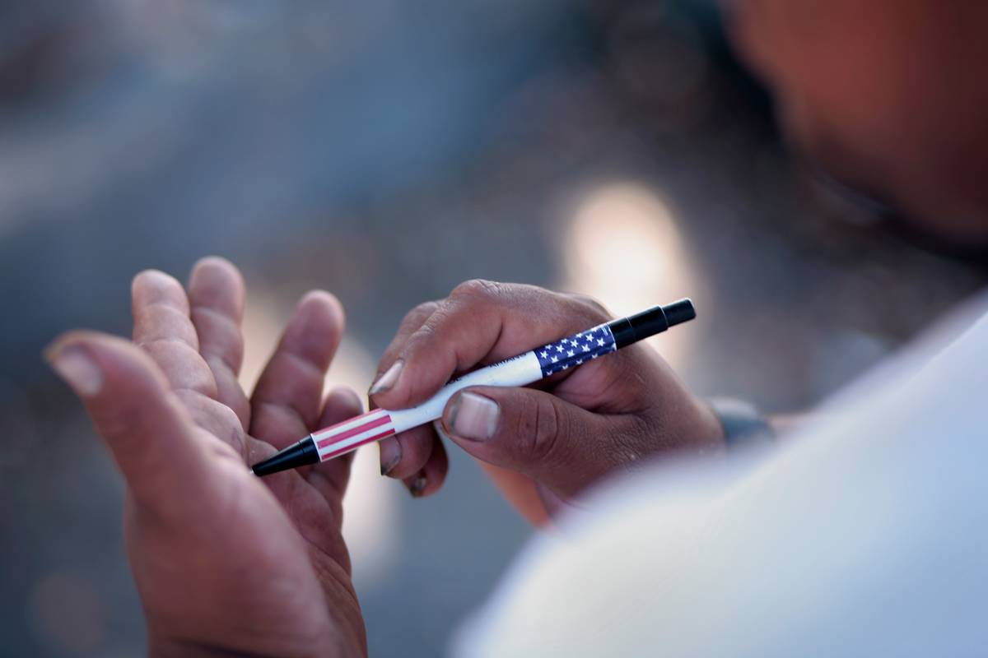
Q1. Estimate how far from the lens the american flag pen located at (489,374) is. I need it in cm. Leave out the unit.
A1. 37.7

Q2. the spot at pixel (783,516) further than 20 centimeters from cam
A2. Yes.

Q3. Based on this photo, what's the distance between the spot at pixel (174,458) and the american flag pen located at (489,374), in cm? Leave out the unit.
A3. 10.5

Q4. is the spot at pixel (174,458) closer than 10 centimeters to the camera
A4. No.

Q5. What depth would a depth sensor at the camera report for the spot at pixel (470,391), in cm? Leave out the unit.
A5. 36.8

